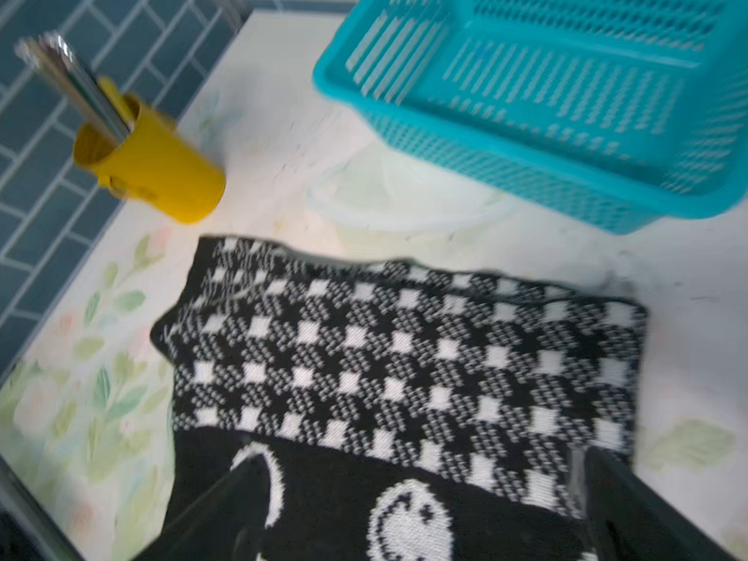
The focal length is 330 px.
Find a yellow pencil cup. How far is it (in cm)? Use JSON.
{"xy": [153, 169], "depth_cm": 36.4}
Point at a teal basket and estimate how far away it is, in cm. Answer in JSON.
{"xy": [603, 97], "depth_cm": 33.8}
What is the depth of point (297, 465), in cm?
28.8
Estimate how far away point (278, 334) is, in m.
0.323
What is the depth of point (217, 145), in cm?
47.6
